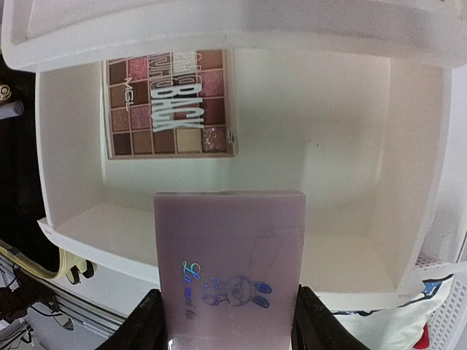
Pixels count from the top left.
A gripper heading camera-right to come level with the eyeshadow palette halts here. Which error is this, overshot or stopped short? overshot
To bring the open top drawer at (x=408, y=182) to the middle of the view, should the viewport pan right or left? right
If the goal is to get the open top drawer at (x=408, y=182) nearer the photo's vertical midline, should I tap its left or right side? right
